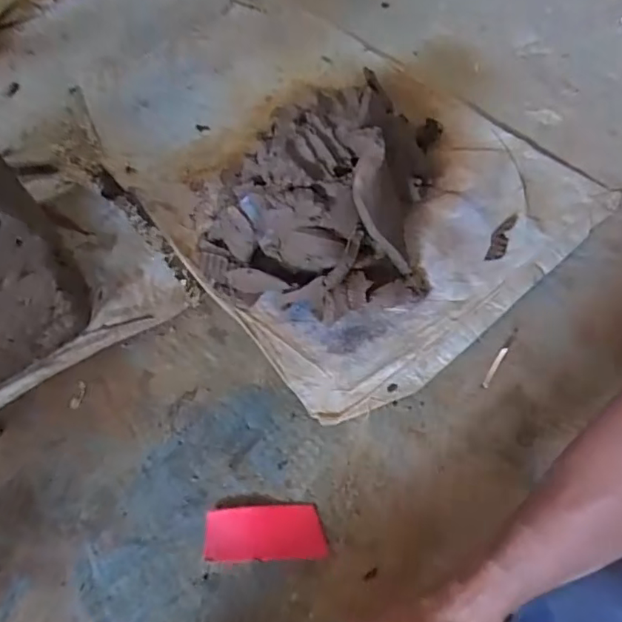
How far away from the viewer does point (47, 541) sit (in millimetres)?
504

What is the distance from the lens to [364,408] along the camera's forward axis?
54.6 centimetres

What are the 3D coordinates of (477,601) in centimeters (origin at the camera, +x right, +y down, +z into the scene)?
(10.8, 18.9, 35.5)

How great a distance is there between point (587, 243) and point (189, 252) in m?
0.47

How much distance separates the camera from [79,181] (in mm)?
700

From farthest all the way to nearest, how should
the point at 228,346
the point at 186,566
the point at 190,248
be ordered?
the point at 190,248 → the point at 228,346 → the point at 186,566

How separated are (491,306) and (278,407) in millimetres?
255

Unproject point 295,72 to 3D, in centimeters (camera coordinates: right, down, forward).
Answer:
(-2.4, -36.9, 84.7)

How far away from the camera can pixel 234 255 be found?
2.130 feet

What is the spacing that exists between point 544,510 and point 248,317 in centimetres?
36.4

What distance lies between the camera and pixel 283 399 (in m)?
0.56

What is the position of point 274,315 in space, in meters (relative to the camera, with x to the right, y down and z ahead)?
(-0.041, 0.005, 0.618)

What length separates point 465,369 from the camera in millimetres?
570

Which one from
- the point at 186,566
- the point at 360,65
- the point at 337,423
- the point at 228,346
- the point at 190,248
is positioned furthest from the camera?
the point at 360,65

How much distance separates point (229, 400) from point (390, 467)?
6.94 inches

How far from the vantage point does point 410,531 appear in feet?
1.59

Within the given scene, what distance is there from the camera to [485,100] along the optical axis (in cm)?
77.4

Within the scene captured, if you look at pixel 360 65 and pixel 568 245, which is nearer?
pixel 568 245

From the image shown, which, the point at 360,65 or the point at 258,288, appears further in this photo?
the point at 360,65

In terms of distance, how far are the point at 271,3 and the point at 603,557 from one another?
3.063 ft

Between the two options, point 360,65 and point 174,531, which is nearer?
point 174,531

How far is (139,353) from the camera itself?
23.73 inches

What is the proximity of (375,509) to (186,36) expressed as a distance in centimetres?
78.6
